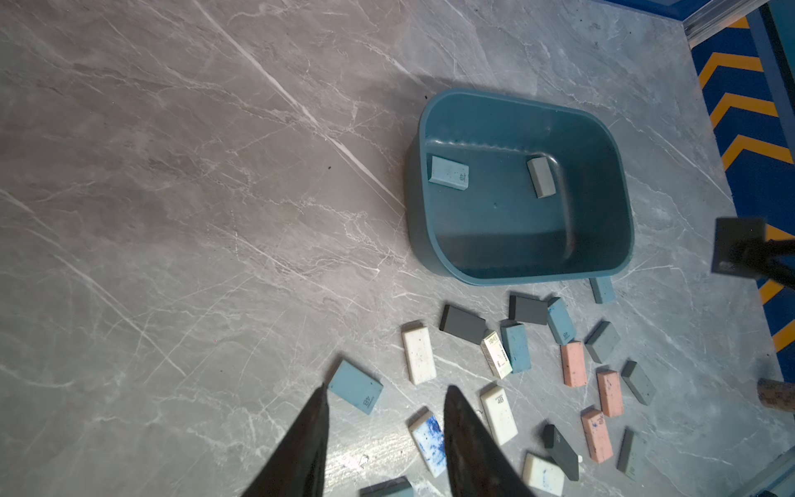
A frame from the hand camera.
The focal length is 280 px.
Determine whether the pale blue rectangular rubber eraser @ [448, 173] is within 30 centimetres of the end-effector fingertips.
yes
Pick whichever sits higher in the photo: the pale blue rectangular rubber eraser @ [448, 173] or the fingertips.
the pale blue rectangular rubber eraser @ [448, 173]
